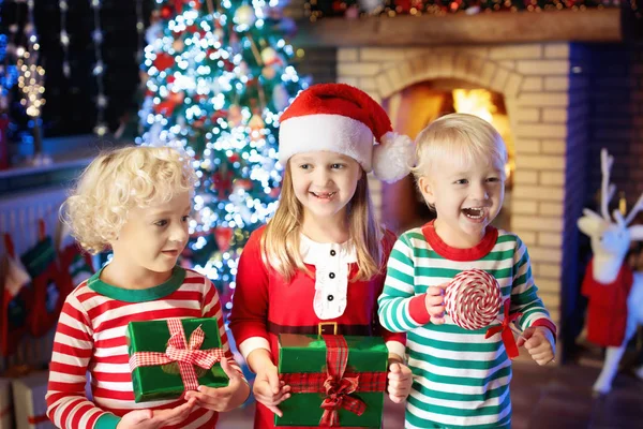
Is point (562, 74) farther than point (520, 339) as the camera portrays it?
Yes

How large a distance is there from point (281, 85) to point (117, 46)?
1.72m

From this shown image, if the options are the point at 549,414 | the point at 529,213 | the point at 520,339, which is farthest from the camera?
the point at 529,213

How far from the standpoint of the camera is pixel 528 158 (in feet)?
14.1

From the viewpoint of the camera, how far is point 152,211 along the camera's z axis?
1.63 metres

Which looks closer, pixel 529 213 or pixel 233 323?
pixel 233 323

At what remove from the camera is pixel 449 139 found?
1.73 metres

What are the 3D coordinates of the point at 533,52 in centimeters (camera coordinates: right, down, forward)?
(120, -92, 421)

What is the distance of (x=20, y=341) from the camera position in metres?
3.45

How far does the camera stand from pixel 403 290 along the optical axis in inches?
69.7

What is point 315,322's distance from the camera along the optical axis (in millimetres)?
1906

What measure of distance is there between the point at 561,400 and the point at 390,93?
2.04 m

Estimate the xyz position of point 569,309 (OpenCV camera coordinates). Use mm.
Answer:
(1596, 610, 4797)

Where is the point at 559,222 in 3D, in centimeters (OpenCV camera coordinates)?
(136, 5, 427)

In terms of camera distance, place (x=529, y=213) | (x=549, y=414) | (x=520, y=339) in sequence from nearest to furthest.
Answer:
(x=520, y=339) < (x=549, y=414) < (x=529, y=213)

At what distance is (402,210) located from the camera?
5.09 metres

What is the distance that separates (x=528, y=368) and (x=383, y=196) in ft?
4.49

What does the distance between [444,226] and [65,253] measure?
234 centimetres

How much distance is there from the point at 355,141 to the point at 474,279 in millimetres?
505

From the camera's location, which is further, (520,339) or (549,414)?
(549,414)

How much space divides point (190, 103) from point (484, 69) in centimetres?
177

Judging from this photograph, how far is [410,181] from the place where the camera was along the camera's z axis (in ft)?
16.7

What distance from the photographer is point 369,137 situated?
1961mm
